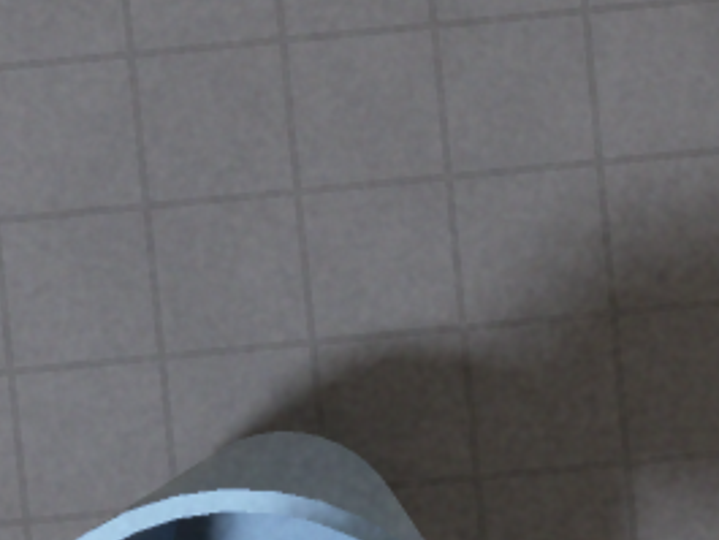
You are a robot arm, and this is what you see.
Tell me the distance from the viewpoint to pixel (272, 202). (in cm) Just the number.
27.8

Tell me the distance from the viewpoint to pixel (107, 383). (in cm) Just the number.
28.1

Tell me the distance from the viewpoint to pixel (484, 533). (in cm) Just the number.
28.3

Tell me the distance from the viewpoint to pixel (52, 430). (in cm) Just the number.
28.1

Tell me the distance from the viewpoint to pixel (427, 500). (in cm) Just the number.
28.2

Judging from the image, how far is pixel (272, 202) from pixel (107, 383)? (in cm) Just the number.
5.3

